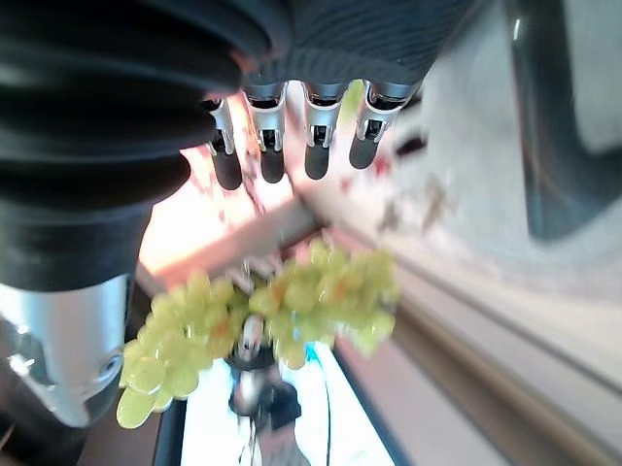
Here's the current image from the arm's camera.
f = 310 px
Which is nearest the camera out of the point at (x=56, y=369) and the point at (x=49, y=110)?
the point at (x=49, y=110)
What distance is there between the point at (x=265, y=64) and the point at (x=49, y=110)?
56 millimeters
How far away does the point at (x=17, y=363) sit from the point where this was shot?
65 millimeters
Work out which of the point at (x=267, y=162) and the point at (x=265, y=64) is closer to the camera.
the point at (x=265, y=64)
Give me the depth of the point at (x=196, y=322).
256 millimeters
